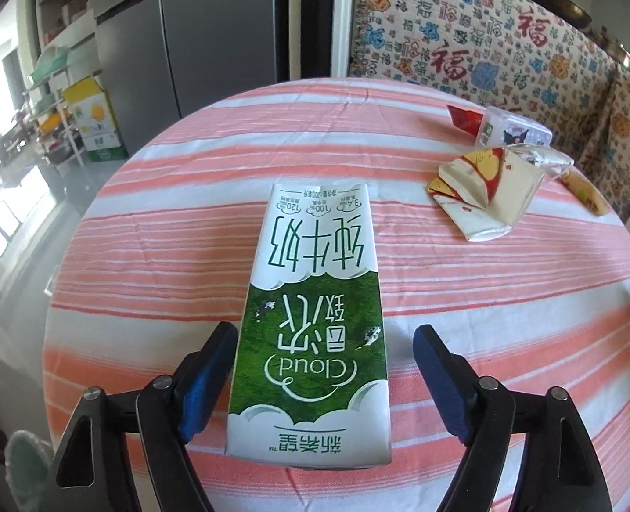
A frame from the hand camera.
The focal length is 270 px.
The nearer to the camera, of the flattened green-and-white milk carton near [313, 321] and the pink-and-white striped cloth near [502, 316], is the flattened green-and-white milk carton.
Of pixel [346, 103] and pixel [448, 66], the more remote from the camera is pixel [448, 66].
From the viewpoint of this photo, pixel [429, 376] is 0.091 meters away.
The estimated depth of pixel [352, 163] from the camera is 0.213 meters.
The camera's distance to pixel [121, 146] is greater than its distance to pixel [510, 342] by 0.961 meters.
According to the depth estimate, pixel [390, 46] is 0.612 meters from the camera.
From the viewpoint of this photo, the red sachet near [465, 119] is 0.244 meters away.
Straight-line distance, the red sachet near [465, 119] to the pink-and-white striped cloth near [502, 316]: 0.231 meters.
